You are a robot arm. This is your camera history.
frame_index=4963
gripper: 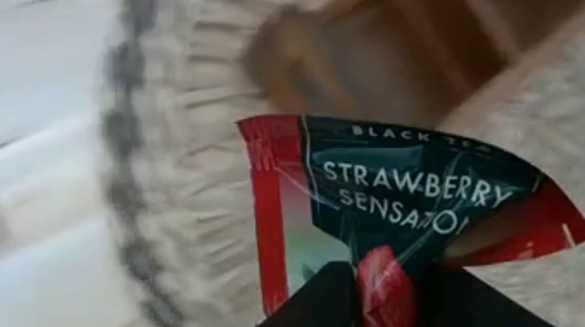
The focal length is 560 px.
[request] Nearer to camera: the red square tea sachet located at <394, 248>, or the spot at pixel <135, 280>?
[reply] the red square tea sachet located at <394, 248>
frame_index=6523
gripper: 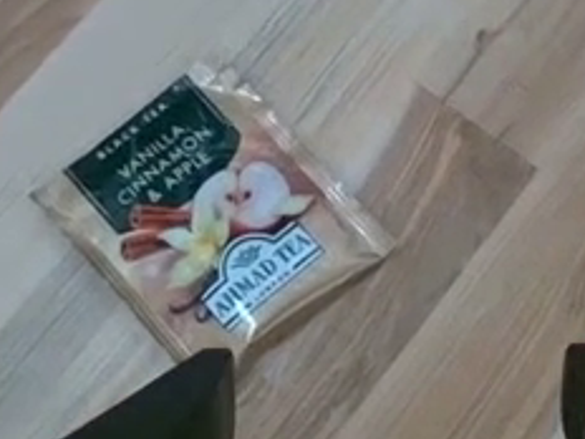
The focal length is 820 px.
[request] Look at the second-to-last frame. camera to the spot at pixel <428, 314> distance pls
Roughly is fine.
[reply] 95 mm
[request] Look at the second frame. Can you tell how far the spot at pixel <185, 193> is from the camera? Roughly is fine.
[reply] 223 mm
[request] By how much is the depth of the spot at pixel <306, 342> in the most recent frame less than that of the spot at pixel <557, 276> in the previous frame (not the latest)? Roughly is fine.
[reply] 63 mm
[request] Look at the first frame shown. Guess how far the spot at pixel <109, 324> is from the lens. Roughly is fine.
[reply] 221 mm
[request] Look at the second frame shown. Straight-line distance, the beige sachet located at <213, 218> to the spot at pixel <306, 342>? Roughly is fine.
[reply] 41 mm
